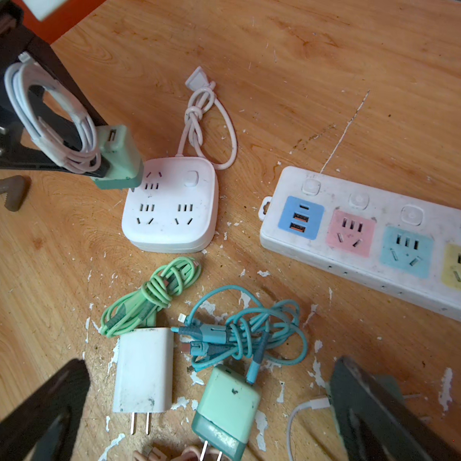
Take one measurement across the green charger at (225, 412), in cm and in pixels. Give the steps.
True span: about 4.1 cm
Opposite edges: (199, 402), (253, 423)
Span in pixels = sqrt((253 - 199)^2 + (423 - 402)^2) = 58 px
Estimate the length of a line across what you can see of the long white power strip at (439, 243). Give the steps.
True span: about 8.1 cm
Opposite edges: (417, 304), (452, 208)
Span in pixels = sqrt((452 - 417)^2 + (304 - 208)^2) = 102 px
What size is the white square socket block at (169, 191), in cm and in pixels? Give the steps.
True span: about 10.2 cm
Opposite edges: (169, 157), (169, 252)
Span in pixels = 252 - 157 = 95 px
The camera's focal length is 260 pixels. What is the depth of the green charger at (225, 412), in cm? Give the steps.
Distance = focal length * true span / span in pixels = 260 * 4.1 / 58 = 18.4 cm
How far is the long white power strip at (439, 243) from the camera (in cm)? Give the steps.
Distance = focal length * true span / span in pixels = 260 * 8.1 / 102 = 20.6 cm
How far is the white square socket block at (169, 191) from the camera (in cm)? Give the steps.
Distance = focal length * true span / span in pixels = 260 * 10.2 / 95 = 27.9 cm
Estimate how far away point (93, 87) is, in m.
0.43
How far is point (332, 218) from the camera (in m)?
0.23
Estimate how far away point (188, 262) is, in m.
0.24
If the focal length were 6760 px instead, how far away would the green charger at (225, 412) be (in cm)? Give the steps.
Distance = focal length * true span / span in pixels = 6760 * 4.1 / 58 = 477.9 cm
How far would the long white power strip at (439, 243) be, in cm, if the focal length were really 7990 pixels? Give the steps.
Distance = focal length * true span / span in pixels = 7990 * 8.1 / 102 = 634.5 cm
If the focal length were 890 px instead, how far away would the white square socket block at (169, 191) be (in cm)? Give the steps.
Distance = focal length * true span / span in pixels = 890 * 10.2 / 95 = 95.6 cm
